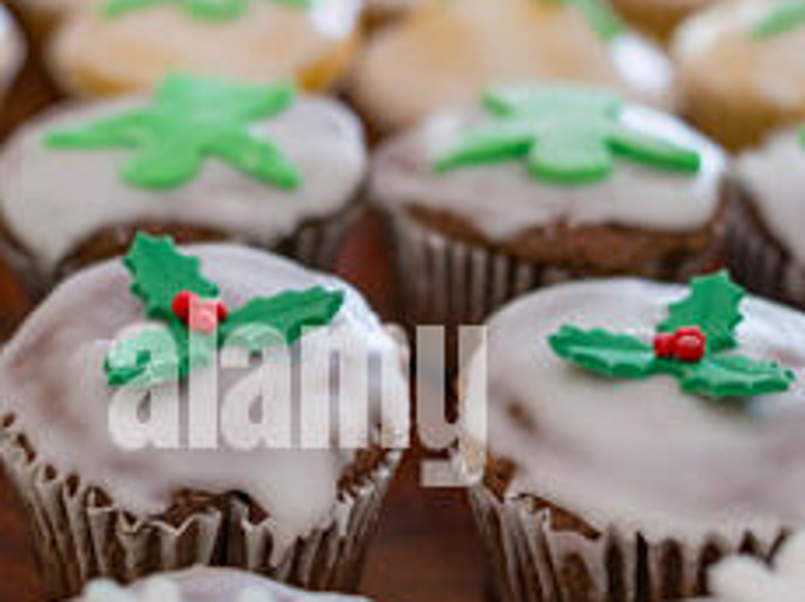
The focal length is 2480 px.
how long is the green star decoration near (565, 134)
Probably 4.5 cm.
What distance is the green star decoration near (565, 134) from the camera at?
That's 47.0 cm.
